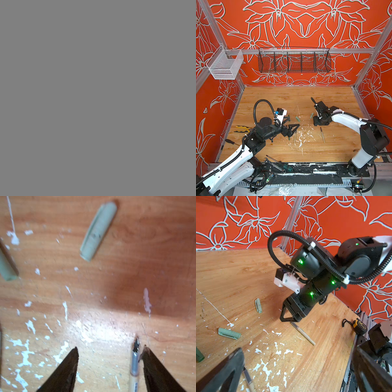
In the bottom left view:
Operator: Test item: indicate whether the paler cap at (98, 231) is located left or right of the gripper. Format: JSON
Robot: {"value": "left"}
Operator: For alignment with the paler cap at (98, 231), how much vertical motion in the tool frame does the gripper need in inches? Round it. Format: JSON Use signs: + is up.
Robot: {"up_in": 3}
